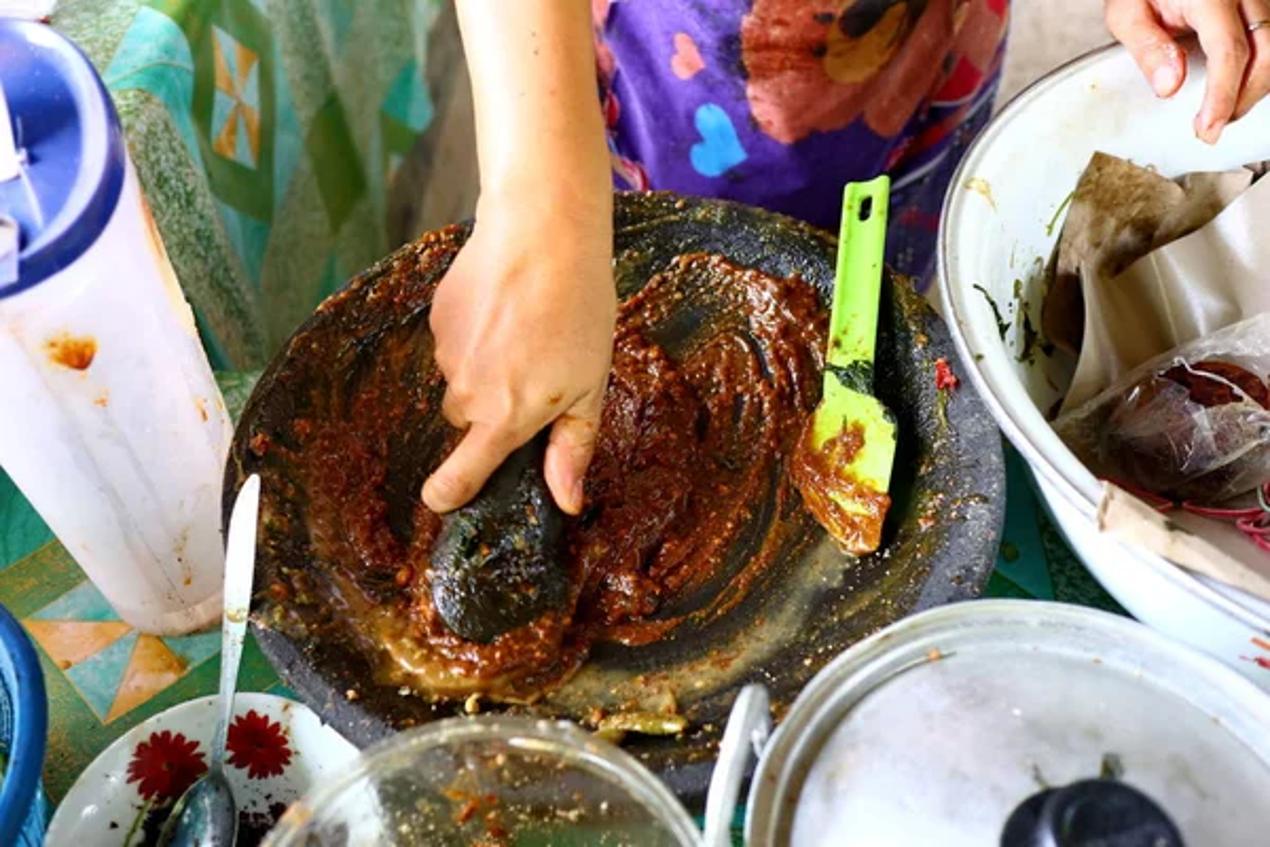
1. Tell me the actual length of the spoon handle near column 236, row 604. (in inches) Answer in JSON.
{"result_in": 5.8}
2. How far into the scene is the spoon handle near column 236, row 604, counting from the camera? (in inches) Answer in JSON.
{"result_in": 33.0}
3. What's the grasp width for the spatula handle near column 860, row 272? (in inches) Answer in JSON.
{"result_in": 1.0}
4. The length of the green plastic spatula near column 847, row 388 is what? (in inches) Answer in JSON.
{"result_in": 8.0}
5. distance from camera to the green plastic spatula near column 847, row 388? (in inches) Answer in JSON.
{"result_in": 37.2}
6. Estimate how far from the lens the spatula handle near column 860, row 272 is. (in inches) Answer in JSON.
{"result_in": 37.8}
